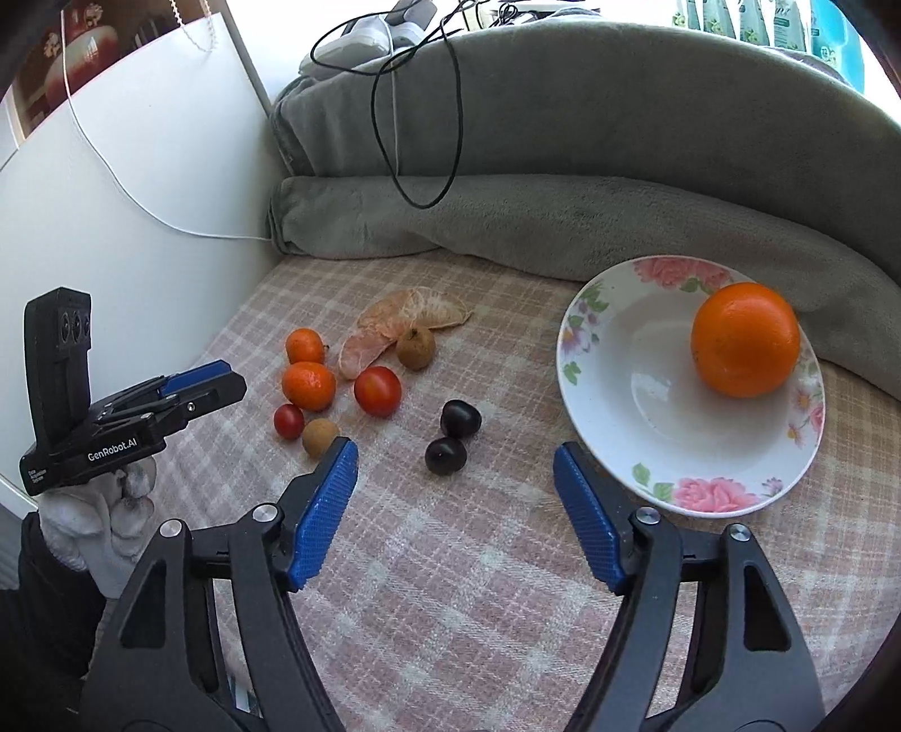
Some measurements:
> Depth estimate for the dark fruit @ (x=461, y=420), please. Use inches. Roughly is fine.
around 8 inches
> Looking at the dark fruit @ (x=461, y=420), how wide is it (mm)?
around 23 millimetres
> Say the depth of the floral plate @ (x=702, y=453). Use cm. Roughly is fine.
around 15 centimetres
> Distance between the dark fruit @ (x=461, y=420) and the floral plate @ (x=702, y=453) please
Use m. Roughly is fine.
around 0.14 metres
